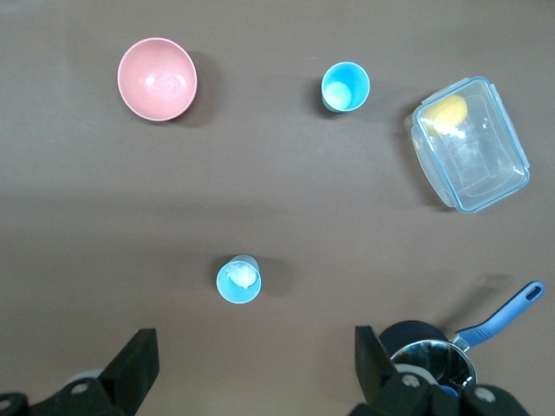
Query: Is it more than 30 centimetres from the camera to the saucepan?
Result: yep
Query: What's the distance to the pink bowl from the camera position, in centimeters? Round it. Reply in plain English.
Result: Approximately 59 centimetres.
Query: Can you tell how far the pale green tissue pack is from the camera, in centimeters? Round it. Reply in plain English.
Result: I can't spot any pale green tissue pack.
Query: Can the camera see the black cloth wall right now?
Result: nope
